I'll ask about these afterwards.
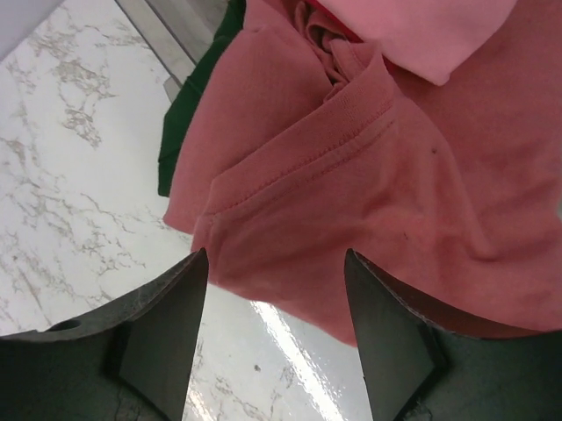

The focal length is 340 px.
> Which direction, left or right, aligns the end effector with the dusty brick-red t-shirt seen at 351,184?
right
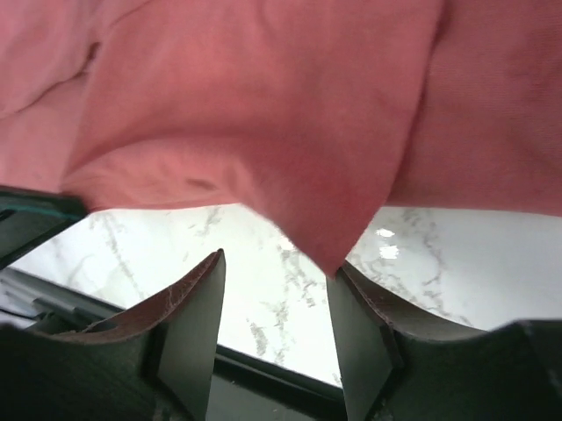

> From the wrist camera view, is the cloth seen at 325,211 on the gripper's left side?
no
